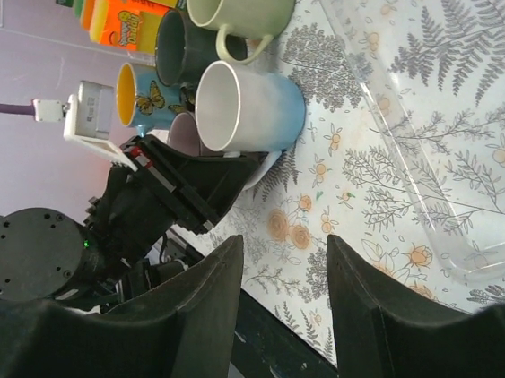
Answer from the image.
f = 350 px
**Question:** I need to center on the white mug located at 249,111. Shift left or right?
**Answer:** left

**Question:** My fingers vs the pale green mug located at 249,8: how far apart, left to right? Give it in mm.
**Answer:** left: 38 millimeters

**Question:** Along the approach axis only, how far from the fingertips to the pale green mug located at 249,8? Give it in mm.
**Answer:** ~290 millimeters

**Question:** Tool tip moves 100 millimeters along its heading. Still short of the dark mug located at 186,49 afterwards?
**Answer:** yep

**Question:** What's the approach distance from the fingertips to the white mug located at 249,111? Give it in mm.
**Answer:** ~186 millimeters

